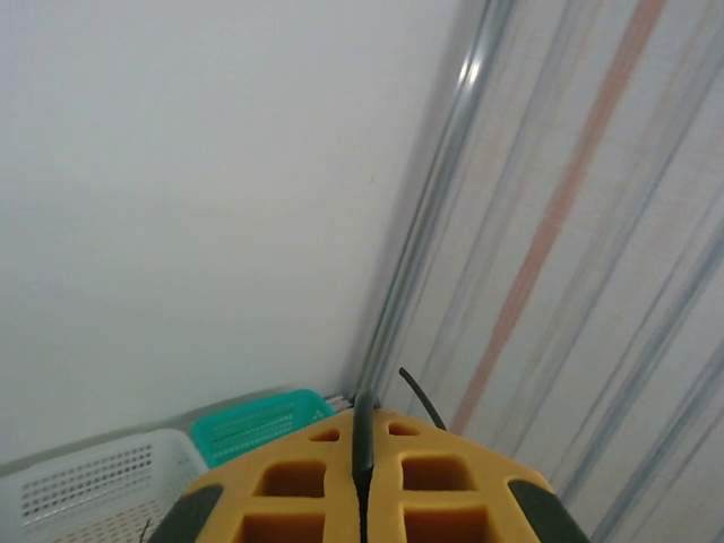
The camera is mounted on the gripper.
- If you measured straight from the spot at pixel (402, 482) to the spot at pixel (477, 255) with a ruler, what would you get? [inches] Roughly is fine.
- 33 inches
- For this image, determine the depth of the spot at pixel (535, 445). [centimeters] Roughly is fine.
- 81 centimeters
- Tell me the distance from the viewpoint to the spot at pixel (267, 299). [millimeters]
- 826 millimeters
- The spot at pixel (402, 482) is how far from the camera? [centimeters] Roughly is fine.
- 7 centimeters
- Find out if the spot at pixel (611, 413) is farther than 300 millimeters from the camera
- Yep
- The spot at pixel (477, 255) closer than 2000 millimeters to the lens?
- Yep
